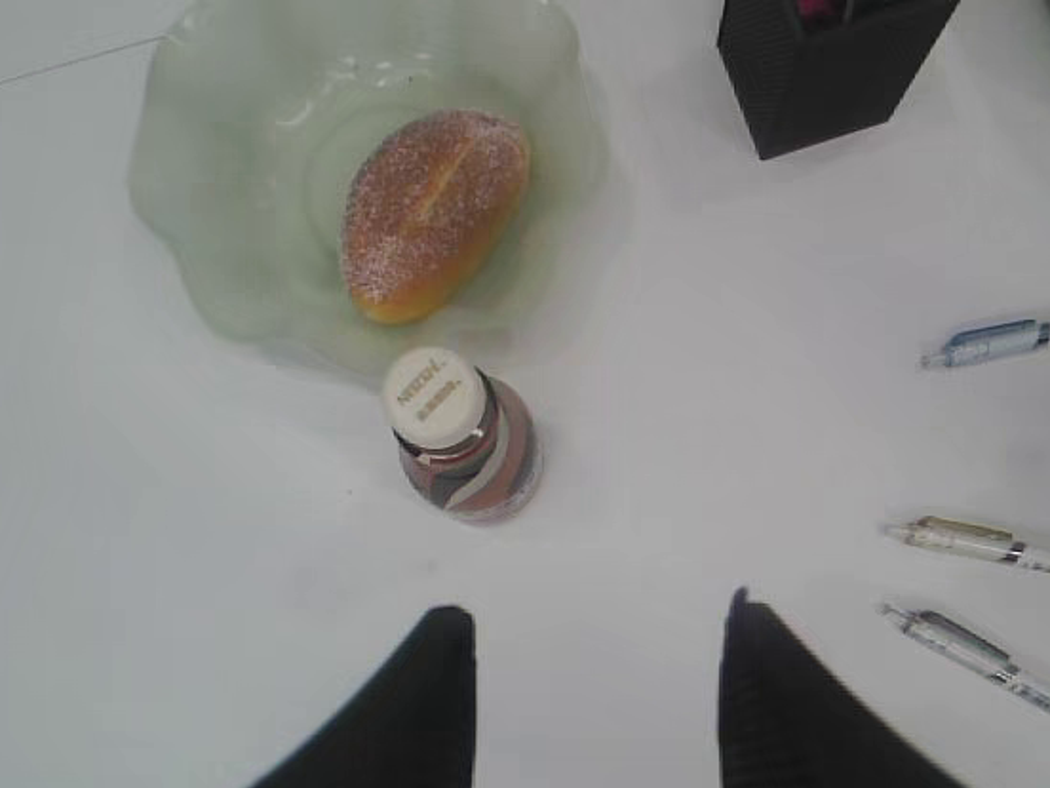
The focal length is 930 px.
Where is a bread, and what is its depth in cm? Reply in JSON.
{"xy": [434, 198], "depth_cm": 41.5}
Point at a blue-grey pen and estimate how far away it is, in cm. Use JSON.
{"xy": [1018, 337], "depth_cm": 45.6}
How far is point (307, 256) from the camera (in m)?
0.475
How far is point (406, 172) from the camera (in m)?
0.419
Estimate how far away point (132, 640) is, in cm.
44.5
